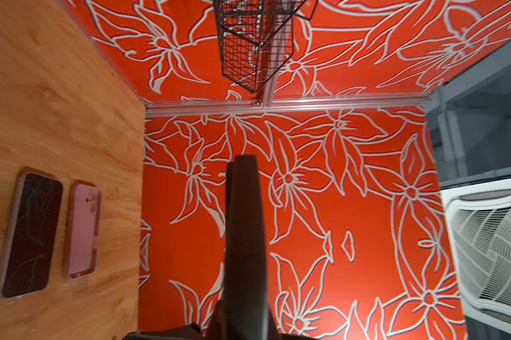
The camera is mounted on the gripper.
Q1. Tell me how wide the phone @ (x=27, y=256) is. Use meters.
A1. 0.064 meters.

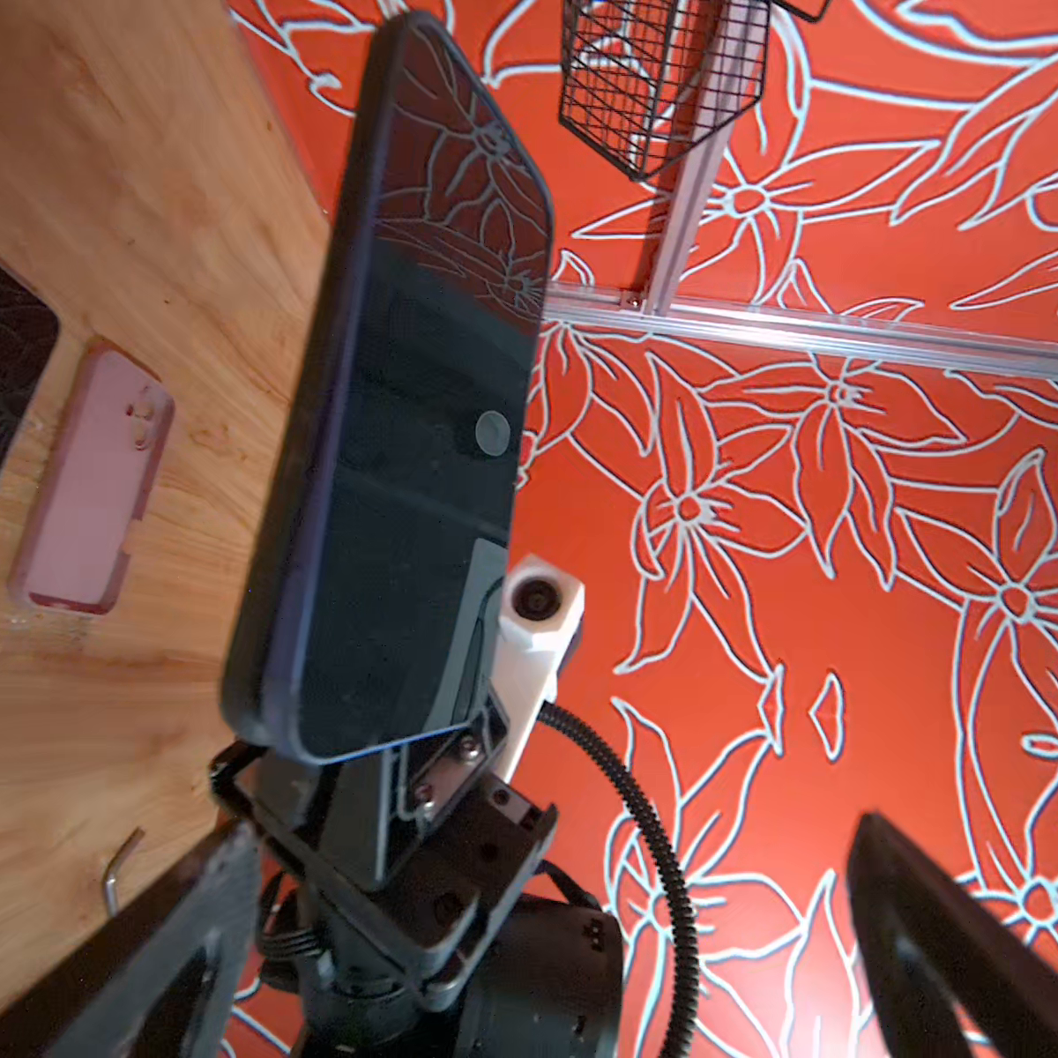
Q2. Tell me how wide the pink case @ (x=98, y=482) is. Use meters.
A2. 0.067 meters.

